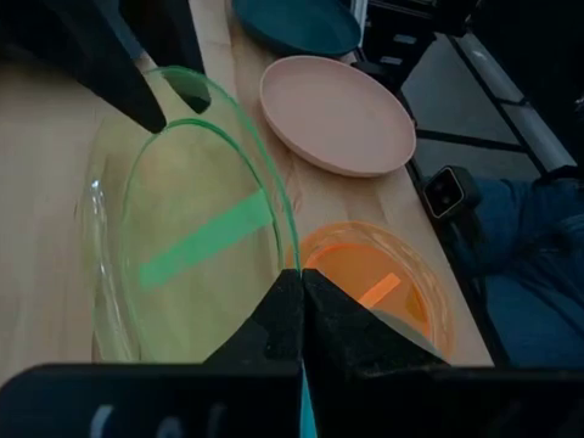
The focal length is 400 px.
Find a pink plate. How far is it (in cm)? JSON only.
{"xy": [341, 121], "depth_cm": 48.8}
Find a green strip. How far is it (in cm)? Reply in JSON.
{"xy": [248, 217], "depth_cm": 14.8}
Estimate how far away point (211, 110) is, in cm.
15.7
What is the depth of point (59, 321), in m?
0.27
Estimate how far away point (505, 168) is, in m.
1.99
